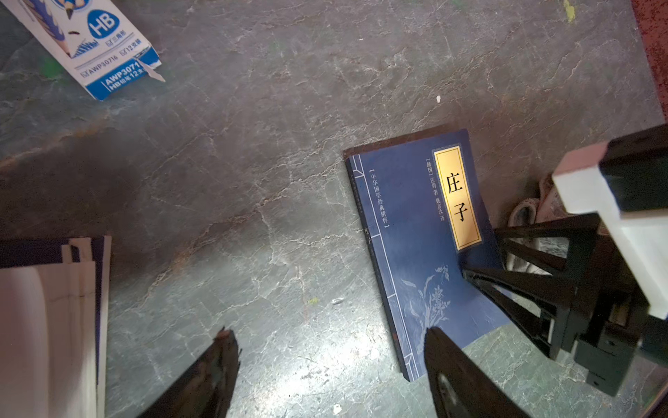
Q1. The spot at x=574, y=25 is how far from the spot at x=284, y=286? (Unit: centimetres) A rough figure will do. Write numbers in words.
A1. fifty-one centimetres

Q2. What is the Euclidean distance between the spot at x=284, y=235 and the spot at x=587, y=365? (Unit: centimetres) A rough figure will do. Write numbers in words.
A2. twenty-two centimetres

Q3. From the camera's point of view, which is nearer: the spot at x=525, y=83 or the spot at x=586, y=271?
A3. the spot at x=586, y=271

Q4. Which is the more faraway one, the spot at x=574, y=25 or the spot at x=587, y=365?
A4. the spot at x=574, y=25

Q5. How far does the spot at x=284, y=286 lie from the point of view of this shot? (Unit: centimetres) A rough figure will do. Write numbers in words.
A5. eighteen centimetres

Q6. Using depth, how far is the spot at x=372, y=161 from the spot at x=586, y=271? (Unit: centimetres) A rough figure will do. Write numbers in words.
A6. sixteen centimetres

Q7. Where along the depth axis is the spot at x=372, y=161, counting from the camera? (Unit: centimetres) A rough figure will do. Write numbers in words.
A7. twenty-one centimetres

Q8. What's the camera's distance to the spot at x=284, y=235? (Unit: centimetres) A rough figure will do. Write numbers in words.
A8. nineteen centimetres

